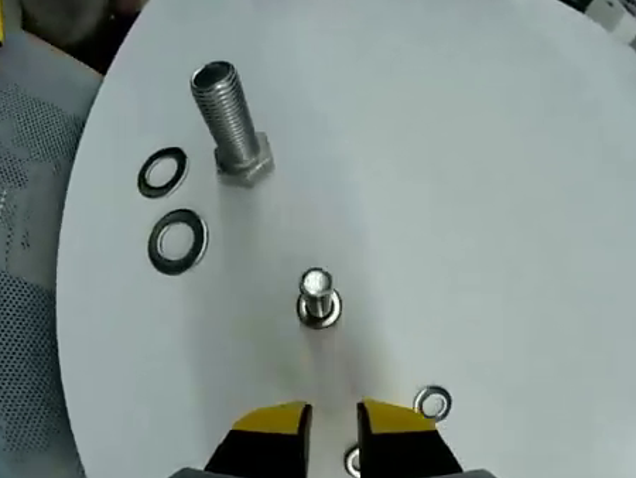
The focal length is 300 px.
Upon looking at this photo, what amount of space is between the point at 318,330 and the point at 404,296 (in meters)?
0.04

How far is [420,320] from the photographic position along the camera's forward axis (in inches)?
5.14

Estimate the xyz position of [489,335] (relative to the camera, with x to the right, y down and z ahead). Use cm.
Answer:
(8.6, 4.6, 12.7)

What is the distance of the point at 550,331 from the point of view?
125 mm

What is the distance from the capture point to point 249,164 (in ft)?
0.48

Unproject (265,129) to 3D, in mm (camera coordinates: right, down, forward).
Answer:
(-31, -66, 169)

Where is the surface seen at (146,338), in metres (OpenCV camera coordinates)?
(-0.088, 0.049, 0.129)

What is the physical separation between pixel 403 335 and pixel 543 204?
5.02 inches

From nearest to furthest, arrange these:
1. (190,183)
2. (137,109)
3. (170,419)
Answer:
(170,419) → (190,183) → (137,109)

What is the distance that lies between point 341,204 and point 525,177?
12.4 cm

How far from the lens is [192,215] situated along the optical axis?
150 mm

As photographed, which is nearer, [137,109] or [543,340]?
[543,340]

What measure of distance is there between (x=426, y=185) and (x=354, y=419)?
0.405ft

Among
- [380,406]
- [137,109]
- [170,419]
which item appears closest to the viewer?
[380,406]

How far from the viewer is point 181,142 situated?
16.9 centimetres

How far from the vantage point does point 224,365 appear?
0.410ft

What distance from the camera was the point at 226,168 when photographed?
0.15m

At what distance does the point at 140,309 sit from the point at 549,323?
224mm

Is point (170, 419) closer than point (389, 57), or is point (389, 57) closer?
point (170, 419)

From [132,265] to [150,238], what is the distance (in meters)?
0.02

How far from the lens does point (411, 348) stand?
12.6cm

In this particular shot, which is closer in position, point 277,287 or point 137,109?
point 277,287

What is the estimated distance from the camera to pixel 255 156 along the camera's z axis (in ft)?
0.48
